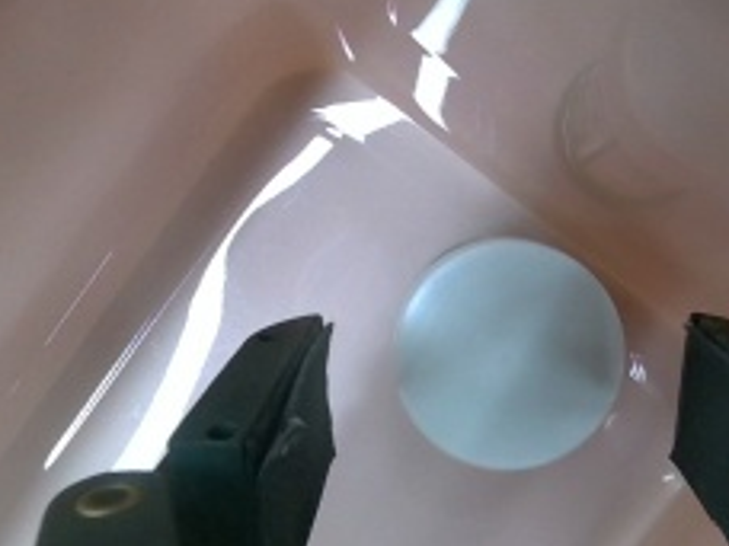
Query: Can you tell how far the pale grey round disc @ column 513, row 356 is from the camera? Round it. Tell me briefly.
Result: The depth is 17 centimetres.
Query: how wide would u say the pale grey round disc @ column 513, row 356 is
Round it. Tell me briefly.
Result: Somewhere near 5 centimetres.
